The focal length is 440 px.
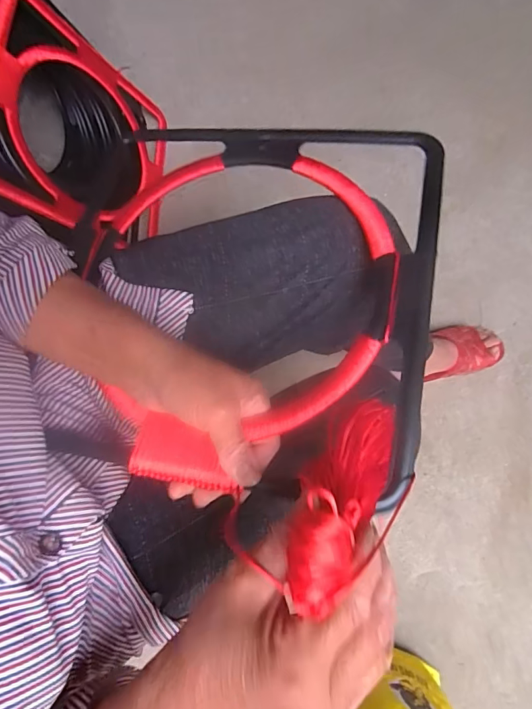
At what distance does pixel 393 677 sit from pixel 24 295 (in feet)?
2.18

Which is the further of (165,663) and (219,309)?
(219,309)

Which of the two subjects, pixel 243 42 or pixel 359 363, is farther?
pixel 243 42

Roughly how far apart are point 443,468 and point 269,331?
0.52 m

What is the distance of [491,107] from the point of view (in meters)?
0.91

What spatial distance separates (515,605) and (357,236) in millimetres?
720

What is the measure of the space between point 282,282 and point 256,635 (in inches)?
9.92

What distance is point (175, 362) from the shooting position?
0.983 feet

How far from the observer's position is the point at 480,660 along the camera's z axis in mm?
716

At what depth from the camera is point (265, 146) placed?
410mm

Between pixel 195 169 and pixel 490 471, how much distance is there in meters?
0.70

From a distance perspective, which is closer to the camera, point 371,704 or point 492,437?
point 371,704

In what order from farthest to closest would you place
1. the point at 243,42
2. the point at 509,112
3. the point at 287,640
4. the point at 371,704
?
the point at 243,42
the point at 509,112
the point at 371,704
the point at 287,640

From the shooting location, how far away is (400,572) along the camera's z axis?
0.73m

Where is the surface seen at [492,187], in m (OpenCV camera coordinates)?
(0.450, -0.333, 0.869)

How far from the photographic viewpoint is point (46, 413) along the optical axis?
1.164 ft

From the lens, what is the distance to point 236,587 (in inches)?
9.24

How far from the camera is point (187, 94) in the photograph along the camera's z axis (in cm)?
100.1

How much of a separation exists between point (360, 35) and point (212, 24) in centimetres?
33.9

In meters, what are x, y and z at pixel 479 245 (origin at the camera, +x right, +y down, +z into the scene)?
(0.414, -0.212, 0.847)

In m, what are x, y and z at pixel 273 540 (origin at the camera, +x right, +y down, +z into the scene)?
(0.004, 0.106, 0.249)

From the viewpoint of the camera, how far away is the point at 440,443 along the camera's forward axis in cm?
76.7

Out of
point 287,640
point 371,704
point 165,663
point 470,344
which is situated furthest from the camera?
point 470,344
